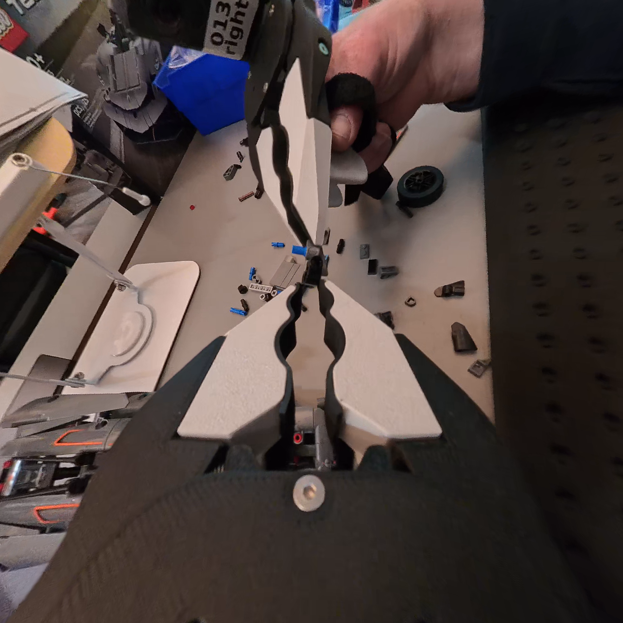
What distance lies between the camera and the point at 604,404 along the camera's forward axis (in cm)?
14.4

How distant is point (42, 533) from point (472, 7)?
46.5cm

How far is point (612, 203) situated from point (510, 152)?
3.42 inches

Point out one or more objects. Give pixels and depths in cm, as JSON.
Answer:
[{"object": "white board", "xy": [145, 323], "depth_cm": 34.2}, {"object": "blue bin", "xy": [205, 91], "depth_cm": 44.1}, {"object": "black wheel", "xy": [420, 187], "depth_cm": 25.7}, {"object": "grey table", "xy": [202, 236], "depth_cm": 38.7}]

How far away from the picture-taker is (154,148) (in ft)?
1.52

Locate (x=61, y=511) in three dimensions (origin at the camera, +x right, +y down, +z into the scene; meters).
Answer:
(-0.172, 0.138, 0.180)

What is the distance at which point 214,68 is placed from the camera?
40.7 cm

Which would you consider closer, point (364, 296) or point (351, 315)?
point (351, 315)

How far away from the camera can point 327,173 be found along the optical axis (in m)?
0.15

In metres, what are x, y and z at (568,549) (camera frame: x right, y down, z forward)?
(0.126, 0.117, 0.128)

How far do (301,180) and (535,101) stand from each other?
25.7cm

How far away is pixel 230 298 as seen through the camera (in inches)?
12.36

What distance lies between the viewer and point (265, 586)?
3.9cm

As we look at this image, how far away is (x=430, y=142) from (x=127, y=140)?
459 mm

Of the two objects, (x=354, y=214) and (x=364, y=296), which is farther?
(x=354, y=214)

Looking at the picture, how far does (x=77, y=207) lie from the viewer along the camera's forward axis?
8.698 ft

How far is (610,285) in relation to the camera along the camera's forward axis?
164mm

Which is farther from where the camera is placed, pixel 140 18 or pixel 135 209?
pixel 135 209
